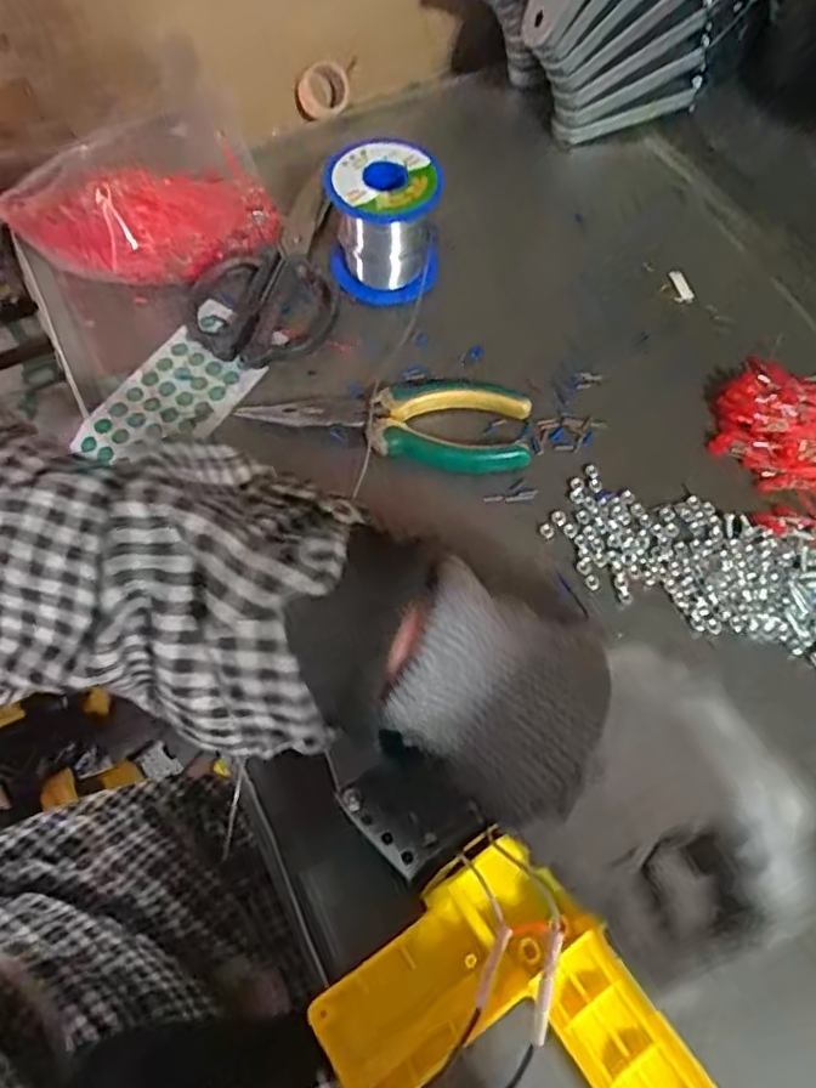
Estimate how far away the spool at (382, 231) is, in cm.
41.5
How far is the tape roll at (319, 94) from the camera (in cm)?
49.4
